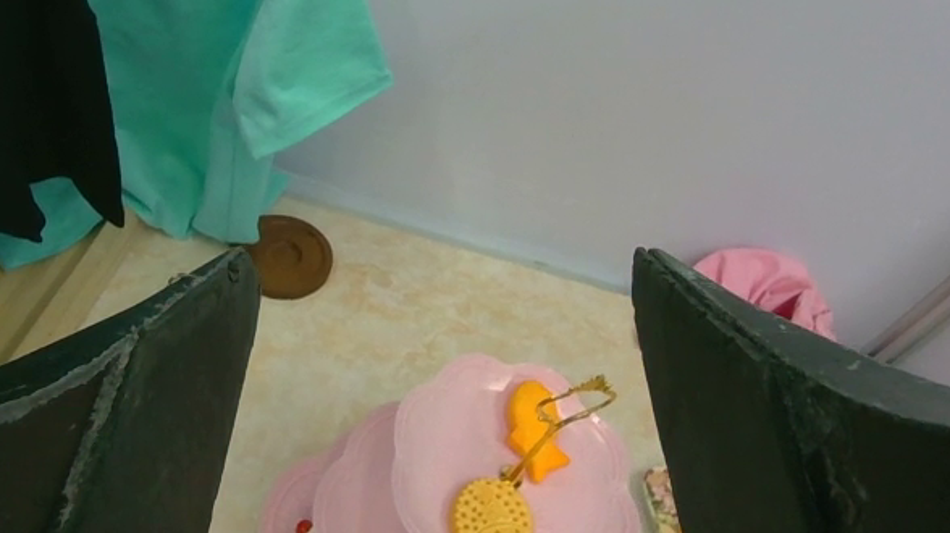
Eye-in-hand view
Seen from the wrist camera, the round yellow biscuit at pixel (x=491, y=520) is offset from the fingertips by 2.6 centimeters right.
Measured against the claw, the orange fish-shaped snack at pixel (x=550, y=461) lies right.
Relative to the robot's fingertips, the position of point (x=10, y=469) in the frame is lower.
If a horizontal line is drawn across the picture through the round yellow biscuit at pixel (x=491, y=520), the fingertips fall above it.
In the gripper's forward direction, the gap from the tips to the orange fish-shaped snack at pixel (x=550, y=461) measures 5.8 centimeters.
